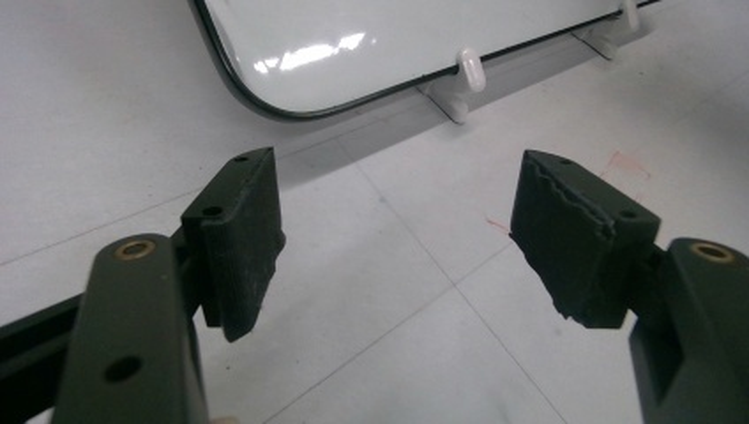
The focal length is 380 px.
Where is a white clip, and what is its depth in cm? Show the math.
Pixel: (447, 90)
Edge pixels: (440, 106), (481, 62)
Size in pixels = sqrt((481 - 440)^2 + (106 - 62)^2) = 60 px
Real size ≈ 3.2 cm
Depth = focal length * real size / size in pixels = 380 * 3.2 / 60 = 20.3 cm
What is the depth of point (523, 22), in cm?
21.6
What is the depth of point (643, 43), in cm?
32.7
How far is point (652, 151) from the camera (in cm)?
24.5
